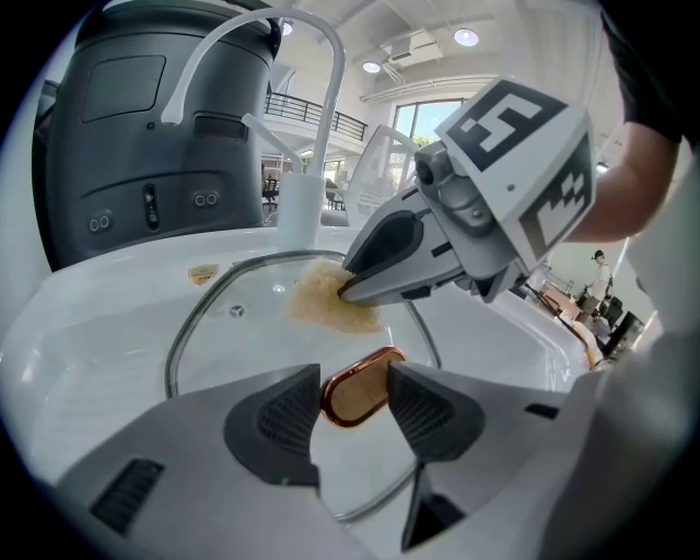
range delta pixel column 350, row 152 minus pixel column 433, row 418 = 536.0 cm
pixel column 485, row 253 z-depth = 7.1 cm
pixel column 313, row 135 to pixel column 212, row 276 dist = 677.2 cm
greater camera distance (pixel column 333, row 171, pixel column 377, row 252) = pixel column 333, row 171
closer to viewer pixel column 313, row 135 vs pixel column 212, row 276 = pixel column 212, row 276
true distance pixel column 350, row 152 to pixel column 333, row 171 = 100.4 cm
